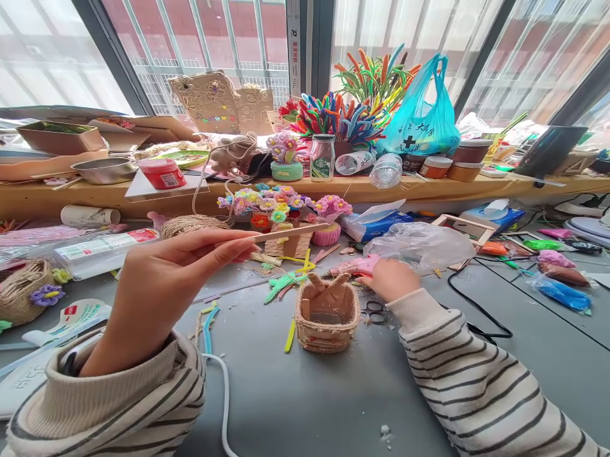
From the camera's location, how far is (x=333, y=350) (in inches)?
9.92

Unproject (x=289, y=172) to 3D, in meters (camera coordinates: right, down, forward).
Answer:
(-0.033, -0.162, 0.433)

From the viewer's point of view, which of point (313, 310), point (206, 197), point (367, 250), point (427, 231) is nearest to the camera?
point (427, 231)

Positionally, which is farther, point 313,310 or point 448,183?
point 448,183

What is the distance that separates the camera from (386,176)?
1.368 feet

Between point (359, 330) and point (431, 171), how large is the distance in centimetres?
50.0

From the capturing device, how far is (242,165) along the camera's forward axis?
46.3 cm

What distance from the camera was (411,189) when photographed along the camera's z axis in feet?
1.558

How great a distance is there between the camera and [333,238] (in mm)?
443

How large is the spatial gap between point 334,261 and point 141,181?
44.6cm

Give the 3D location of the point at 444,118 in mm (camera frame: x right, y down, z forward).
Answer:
(335, -353, 459)

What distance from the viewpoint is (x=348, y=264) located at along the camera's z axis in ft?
1.208

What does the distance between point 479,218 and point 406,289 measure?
0.397 metres

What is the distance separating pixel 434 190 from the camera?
19.18 inches

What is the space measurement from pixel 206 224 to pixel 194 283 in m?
0.250

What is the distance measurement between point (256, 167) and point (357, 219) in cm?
28.3

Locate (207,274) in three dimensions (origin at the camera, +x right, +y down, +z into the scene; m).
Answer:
(-0.066, 0.042, 0.143)

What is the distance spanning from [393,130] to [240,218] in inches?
20.44

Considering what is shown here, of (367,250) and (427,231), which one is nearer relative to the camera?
(427,231)

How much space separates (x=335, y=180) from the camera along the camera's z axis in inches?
18.57

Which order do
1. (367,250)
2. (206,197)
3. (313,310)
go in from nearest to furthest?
1. (313,310)
2. (367,250)
3. (206,197)

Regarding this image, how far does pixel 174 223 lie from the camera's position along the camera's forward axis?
34.5 centimetres

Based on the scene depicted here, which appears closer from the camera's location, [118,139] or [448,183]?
[448,183]
